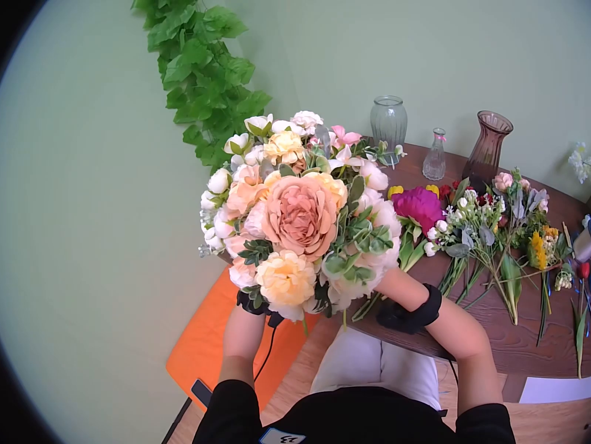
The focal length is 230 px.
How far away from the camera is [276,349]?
0.819 meters

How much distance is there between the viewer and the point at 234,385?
275mm

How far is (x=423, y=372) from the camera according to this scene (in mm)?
415

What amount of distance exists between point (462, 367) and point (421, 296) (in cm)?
15.6

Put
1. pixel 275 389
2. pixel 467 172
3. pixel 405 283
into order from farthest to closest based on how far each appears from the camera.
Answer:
pixel 275 389 → pixel 467 172 → pixel 405 283

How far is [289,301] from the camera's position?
0.514ft

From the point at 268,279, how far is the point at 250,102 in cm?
67.4

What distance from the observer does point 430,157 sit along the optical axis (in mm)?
509

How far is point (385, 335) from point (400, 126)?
0.490 m

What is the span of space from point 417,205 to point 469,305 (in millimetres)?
238

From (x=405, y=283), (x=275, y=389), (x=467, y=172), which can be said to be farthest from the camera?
(x=275, y=389)

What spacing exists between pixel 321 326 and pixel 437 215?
0.884 m

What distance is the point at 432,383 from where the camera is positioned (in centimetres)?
39.4

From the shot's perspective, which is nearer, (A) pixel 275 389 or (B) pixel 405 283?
(B) pixel 405 283

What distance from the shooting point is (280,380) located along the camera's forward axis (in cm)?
96.3

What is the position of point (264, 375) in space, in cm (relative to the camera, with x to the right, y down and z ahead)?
(-15.1, 64.9, 80.2)

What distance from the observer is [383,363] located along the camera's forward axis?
1.677 feet

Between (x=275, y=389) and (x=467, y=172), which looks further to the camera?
(x=275, y=389)

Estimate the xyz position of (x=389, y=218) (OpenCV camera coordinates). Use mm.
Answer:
(77, -3, 175)

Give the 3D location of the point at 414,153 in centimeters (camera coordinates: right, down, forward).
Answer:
(37.6, -21.9, 63.1)

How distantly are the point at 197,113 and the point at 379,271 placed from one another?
2.038 feet

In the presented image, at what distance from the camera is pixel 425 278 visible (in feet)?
1.277
